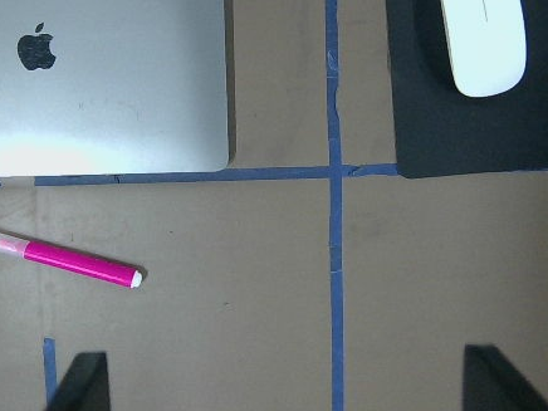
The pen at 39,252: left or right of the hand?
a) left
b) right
a) left
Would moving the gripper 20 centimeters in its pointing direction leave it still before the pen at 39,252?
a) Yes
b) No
a) Yes
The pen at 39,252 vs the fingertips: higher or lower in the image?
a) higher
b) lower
a) higher
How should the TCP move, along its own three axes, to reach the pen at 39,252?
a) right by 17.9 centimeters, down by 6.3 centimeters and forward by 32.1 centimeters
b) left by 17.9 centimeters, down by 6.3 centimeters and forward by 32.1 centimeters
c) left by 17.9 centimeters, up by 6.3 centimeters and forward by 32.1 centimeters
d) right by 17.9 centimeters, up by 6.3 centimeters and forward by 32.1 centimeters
b) left by 17.9 centimeters, down by 6.3 centimeters and forward by 32.1 centimeters
